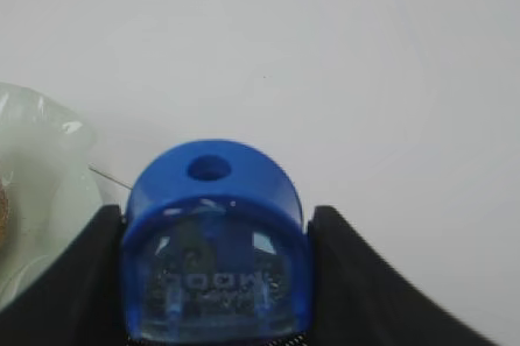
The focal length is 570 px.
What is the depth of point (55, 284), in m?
0.086
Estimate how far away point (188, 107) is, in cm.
42.5
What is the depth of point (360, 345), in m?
0.078
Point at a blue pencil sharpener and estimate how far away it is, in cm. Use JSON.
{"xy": [218, 265], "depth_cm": 10.0}
